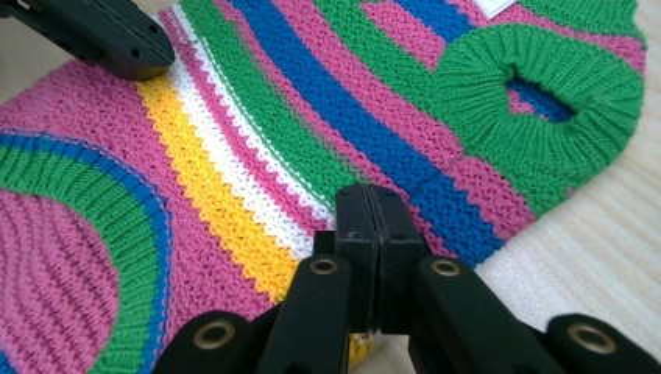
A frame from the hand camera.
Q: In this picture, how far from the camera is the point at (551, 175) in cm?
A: 10.8
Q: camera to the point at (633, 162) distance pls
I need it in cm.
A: 11.3
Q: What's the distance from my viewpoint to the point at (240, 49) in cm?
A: 13.7
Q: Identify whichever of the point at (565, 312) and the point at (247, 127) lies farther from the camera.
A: point at (247, 127)
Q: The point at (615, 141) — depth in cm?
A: 11.0
